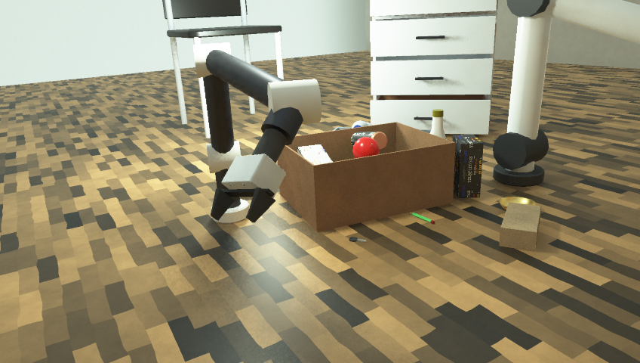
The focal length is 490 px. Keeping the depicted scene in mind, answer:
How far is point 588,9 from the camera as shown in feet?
4.004

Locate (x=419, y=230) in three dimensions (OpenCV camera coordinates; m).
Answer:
(0.240, 0.118, 1.179)

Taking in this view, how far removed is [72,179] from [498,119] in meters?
1.799

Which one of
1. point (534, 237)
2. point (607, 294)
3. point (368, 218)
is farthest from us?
point (368, 218)

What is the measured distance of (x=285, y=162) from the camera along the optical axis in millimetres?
1349

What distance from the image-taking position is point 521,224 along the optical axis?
1.077m

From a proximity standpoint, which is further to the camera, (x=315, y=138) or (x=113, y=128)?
(x=113, y=128)

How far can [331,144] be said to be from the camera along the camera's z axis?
4.835 ft

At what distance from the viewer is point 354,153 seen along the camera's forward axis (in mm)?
1304

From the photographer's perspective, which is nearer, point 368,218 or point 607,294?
point 607,294

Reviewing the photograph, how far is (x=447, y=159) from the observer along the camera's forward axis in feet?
4.209

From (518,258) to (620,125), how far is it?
1382 millimetres

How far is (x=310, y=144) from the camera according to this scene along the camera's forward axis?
4.747ft

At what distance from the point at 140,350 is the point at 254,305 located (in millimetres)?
210

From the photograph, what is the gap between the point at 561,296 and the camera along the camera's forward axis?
0.887 m

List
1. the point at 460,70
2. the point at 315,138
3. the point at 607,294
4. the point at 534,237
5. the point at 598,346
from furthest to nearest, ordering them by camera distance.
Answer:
the point at 460,70, the point at 315,138, the point at 534,237, the point at 607,294, the point at 598,346

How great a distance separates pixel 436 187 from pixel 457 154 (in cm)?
12.8

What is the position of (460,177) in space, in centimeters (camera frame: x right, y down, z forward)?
(38.7, -1.1, 134.3)

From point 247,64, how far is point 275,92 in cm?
20.5

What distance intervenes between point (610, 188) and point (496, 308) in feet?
2.466

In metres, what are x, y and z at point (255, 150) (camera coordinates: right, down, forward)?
(-0.104, -0.050, 0.786)

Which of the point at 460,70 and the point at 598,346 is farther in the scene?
the point at 460,70

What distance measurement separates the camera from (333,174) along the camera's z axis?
1167 millimetres
